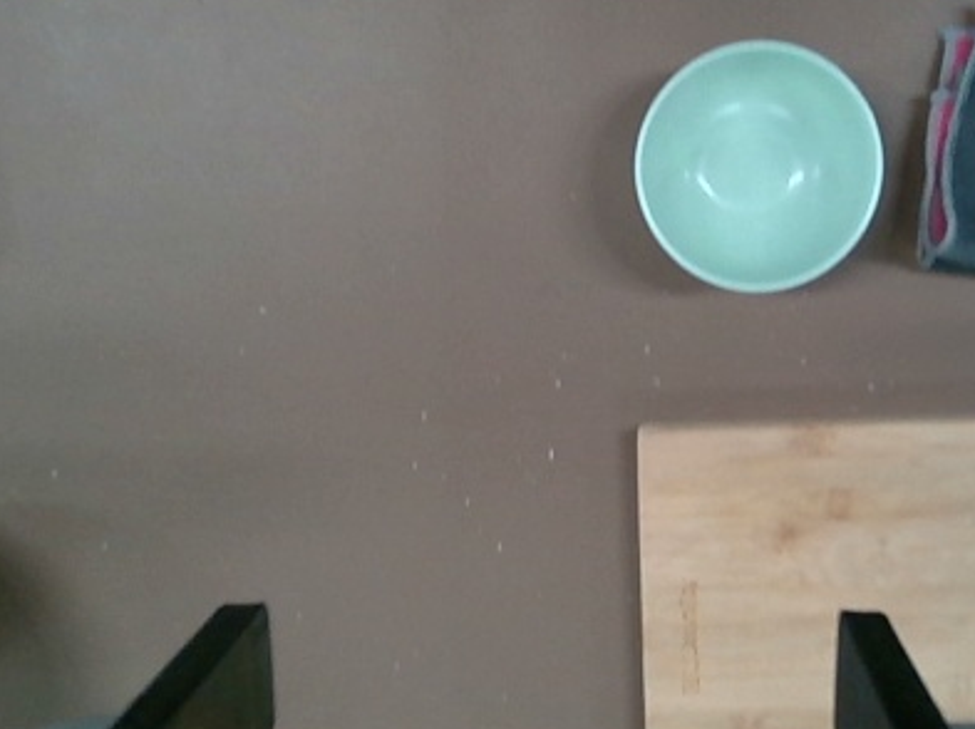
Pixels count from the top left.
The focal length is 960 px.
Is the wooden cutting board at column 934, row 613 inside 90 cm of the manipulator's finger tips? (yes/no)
Yes

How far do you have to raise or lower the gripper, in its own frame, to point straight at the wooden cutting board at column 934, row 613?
Down 16.7 cm

